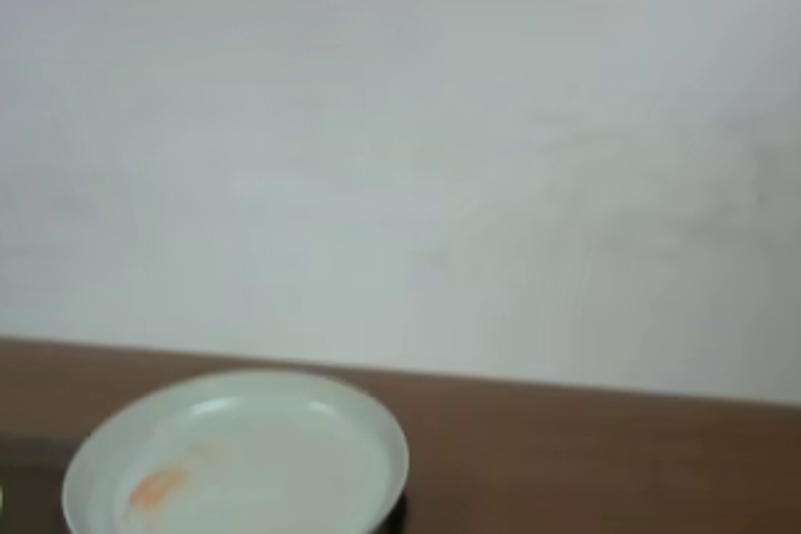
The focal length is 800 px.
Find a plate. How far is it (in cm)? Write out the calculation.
Pixel: (233, 486)
Opposite edges: (78, 456), (396, 499)
Size in the image = √((396 - 78)² + (499 - 456)²) = 321 px
Physical size ≈ 18.8 cm
Distance from the camera = focal length · physical size / size in the image = 800 · 18.8 / 321 = 46.9 cm
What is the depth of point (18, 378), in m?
0.621
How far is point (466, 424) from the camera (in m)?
0.571
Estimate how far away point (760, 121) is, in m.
0.541
